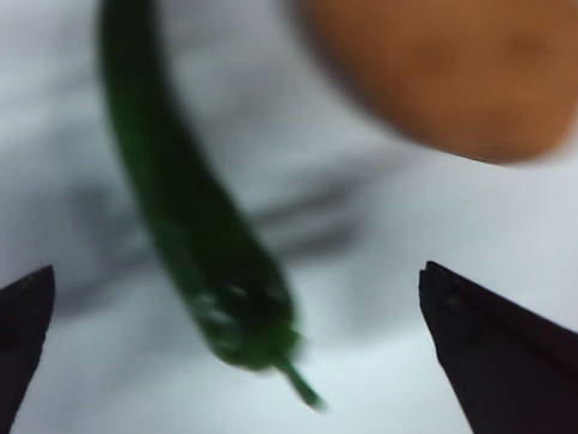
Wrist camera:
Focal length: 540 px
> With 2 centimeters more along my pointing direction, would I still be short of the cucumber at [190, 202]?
yes
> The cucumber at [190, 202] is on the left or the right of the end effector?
left
